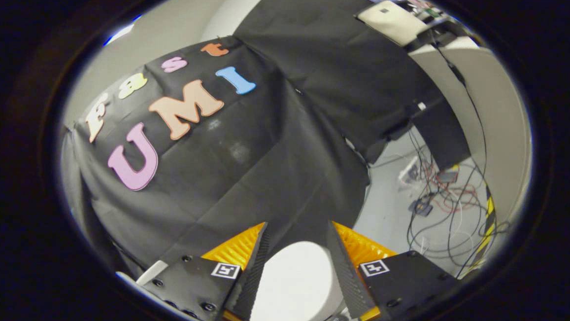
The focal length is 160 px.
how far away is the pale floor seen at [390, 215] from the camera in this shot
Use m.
0.565m
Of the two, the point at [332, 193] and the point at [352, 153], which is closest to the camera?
the point at [332, 193]
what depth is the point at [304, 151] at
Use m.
0.914m
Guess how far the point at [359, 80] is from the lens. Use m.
0.819m
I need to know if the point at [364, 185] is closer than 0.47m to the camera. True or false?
false
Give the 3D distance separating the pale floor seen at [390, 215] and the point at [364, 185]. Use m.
0.417m
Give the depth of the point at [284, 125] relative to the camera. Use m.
0.931m
